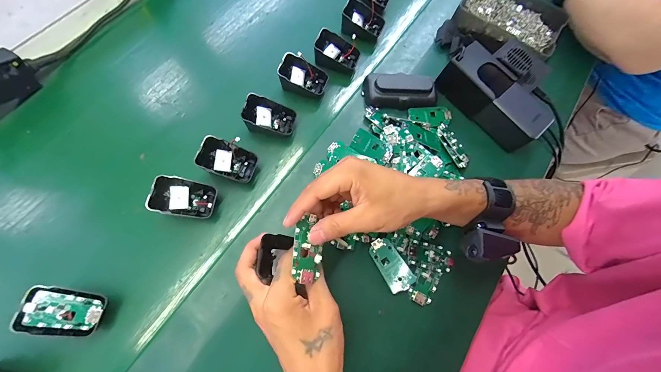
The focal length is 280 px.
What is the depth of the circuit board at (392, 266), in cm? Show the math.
Endpoints: (372, 241), (408, 290)
Actual size ≈ 7.2 cm
Size in pixels = √((408 - 372)² + (290 - 241)²) = 61 px
Distance = focal length × actual size / size in pixels = 280 × 7.2 / 61 = 33.0 cm
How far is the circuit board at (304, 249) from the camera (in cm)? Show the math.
Endpoints: (310, 213), (305, 285)
Actual size ≈ 6.8 cm
Size in pixels = √((310 - 305)² + (285 - 213)²) = 72 px
Distance = focal length × actual size / size in pixels = 280 × 6.8 / 72 = 26.4 cm
